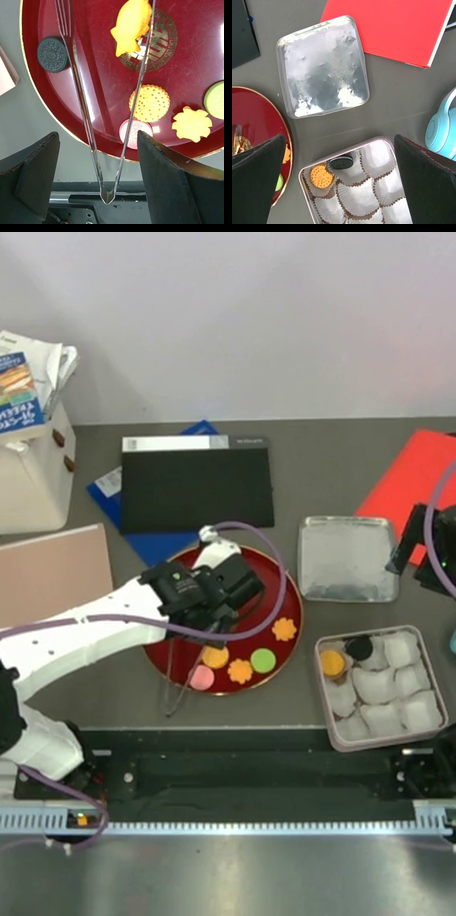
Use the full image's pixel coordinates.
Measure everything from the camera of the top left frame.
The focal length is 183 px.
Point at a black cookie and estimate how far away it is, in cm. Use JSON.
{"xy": [53, 54], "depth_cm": 23.3}
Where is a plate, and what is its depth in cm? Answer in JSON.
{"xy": [206, 51], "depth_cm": 19.8}
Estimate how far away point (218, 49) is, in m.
0.194
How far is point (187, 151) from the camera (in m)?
0.229
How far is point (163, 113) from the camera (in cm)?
22.2
